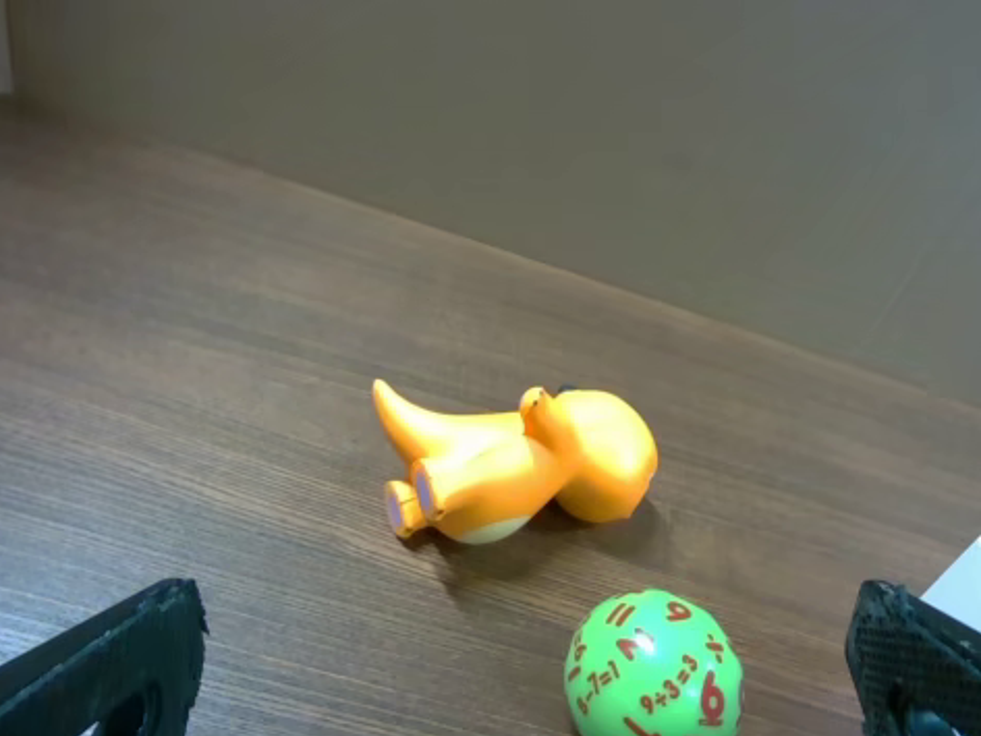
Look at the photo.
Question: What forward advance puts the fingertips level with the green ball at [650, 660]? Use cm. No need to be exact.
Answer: Approximately 9 centimeters.

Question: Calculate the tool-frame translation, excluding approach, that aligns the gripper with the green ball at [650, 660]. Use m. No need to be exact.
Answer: The in-plane displacement from the gripper axis to the green ball at [650, 660] amounts to 0.04 meters to the right and 0.12 meters down.

